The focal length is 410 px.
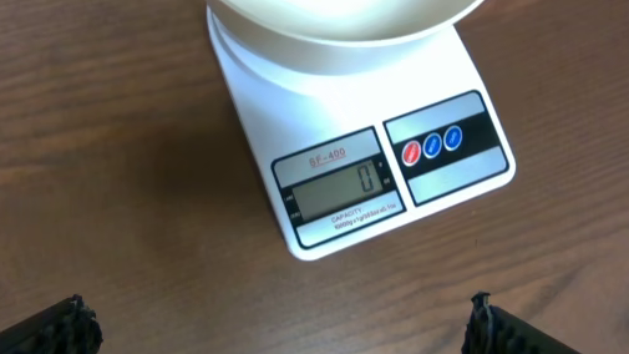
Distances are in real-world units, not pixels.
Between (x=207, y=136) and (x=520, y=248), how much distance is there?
8.30 inches

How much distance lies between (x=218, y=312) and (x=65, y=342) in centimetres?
15.5

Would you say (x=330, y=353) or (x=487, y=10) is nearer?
(x=330, y=353)

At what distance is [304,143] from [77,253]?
15.0 centimetres

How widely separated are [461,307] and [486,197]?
7.2cm

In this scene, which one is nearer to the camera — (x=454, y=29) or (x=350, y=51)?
(x=350, y=51)

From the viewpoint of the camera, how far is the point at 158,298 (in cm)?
22.9

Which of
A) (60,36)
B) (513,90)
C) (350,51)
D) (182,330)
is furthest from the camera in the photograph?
(513,90)

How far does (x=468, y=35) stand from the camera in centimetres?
29.9

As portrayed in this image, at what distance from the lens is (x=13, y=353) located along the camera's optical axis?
0.218 feet

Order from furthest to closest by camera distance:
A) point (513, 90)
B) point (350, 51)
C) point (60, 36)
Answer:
point (513, 90) > point (60, 36) > point (350, 51)

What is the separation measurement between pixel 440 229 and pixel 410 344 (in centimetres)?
7.2

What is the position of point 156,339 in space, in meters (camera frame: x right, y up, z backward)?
(-0.091, -0.093, -0.223)

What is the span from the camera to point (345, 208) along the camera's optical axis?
239mm

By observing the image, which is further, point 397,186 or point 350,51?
point 397,186

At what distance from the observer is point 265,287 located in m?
0.238

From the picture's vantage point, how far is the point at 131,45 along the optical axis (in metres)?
0.266

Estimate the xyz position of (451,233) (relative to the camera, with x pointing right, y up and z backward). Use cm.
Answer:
(8.5, -3.6, -26.0)

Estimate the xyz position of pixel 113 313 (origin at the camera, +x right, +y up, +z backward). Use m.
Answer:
(-0.116, -0.079, -0.224)

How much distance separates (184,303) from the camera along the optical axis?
23.0cm

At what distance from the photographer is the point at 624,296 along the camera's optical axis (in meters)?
0.264

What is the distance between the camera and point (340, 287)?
24.3cm

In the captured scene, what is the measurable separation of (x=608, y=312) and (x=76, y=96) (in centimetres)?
36.3
